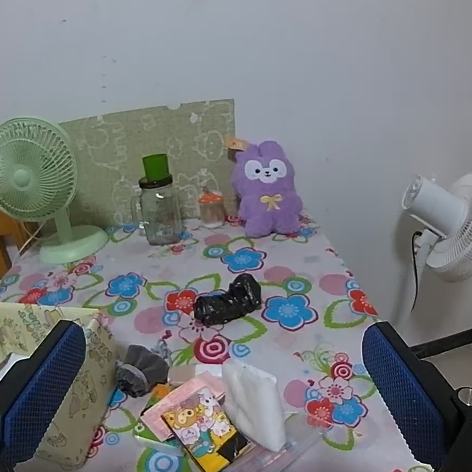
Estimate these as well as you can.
Q: If only the right half of the picture were kept, would the white floor fan be cropped out?
A: No
Q: On a crowded shelf, which would be harder to squeeze into a gap, the purple plush bunny or the cartoon-printed packet at x=199, y=421?
A: The purple plush bunny
Q: Would the gripper need to open less wide for the purple plush bunny than for the cartoon-printed packet at x=199, y=421?
A: No
Q: Which is nearer the left edge of the frame, the white floor fan or the purple plush bunny?
A: The purple plush bunny
Q: Would the purple plush bunny lead if the purple plush bunny and the cartoon-printed packet at x=199, y=421 got reeled in toward the camera together?
A: No
Q: Suppose a radar at the camera lens pinged once. Would the echo off the cartoon-printed packet at x=199, y=421 arrive before the echo off the purple plush bunny?
A: Yes
